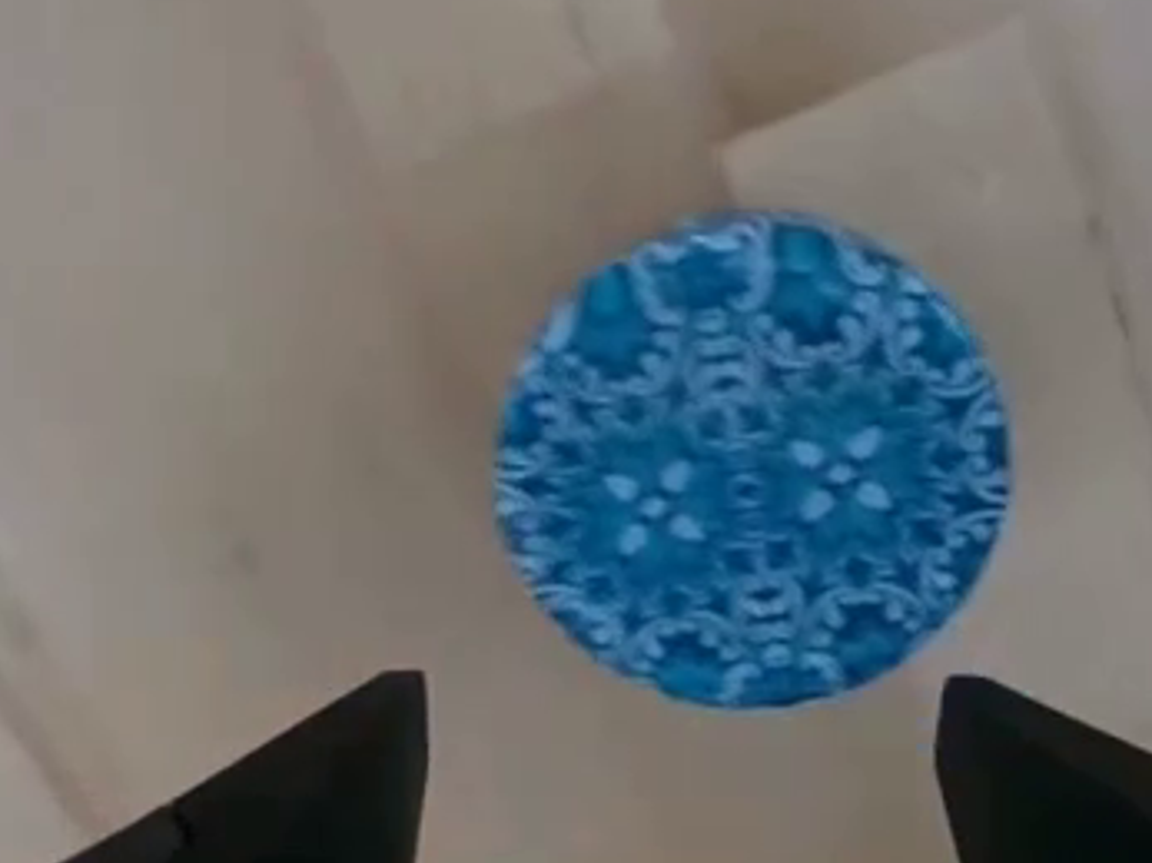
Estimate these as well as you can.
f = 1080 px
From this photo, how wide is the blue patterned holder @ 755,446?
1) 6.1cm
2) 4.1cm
1
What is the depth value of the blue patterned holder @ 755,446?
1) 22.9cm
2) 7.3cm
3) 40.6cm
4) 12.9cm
4
